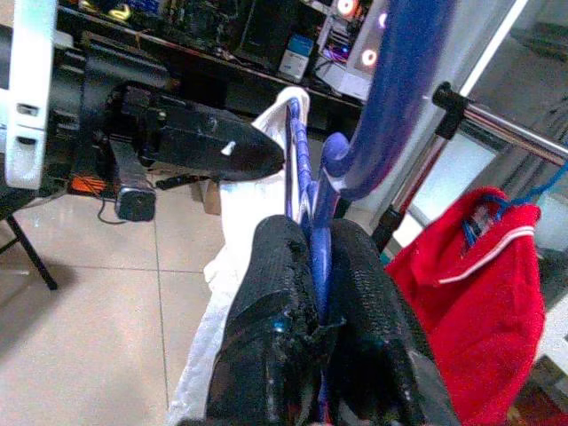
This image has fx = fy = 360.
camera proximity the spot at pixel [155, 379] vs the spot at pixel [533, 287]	The spot at pixel [533, 287].
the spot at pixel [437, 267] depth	49.6 cm.
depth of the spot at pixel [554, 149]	39.6 cm.
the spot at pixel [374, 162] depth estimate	5.8 cm.
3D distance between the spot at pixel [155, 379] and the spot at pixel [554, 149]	95.8 cm.
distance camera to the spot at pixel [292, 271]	6.7 cm.
